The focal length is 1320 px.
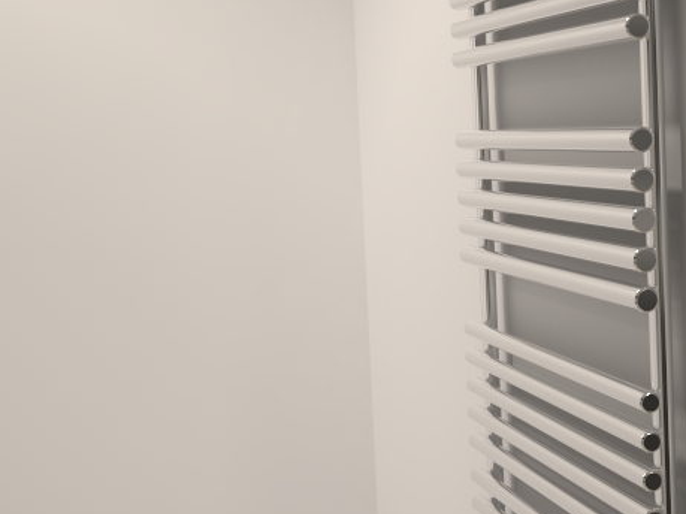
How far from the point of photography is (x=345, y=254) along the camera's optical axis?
2266 millimetres

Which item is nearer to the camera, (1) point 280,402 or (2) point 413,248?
(2) point 413,248

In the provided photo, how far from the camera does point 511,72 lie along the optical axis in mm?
1543

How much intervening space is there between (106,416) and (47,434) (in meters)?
0.10

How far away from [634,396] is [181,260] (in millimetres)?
1153

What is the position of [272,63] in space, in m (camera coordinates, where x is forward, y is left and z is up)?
(2.21, 0.12, 0.32)

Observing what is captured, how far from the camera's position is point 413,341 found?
2.02 meters

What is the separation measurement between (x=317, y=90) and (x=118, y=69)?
0.34 m

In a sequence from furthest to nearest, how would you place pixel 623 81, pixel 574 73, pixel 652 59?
pixel 574 73 > pixel 623 81 > pixel 652 59

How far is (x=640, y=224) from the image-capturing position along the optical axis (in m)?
1.15

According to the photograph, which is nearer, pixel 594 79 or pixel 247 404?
pixel 594 79

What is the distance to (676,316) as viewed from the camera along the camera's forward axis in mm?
1199

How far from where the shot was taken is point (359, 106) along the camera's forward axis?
2241 millimetres

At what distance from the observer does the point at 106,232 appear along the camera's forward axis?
7.11 ft

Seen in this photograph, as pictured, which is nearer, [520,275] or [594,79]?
[594,79]

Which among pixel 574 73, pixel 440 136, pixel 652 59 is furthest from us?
pixel 440 136

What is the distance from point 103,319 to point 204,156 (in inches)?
12.5

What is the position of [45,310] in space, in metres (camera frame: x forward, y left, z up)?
(2.15, 0.49, -0.09)

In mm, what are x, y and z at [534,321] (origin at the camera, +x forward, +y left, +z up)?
(1534, -218, -74)

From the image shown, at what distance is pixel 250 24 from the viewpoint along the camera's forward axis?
219 cm

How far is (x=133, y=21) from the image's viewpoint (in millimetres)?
2148

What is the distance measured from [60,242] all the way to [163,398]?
0.31m

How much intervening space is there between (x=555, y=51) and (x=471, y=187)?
0.43m
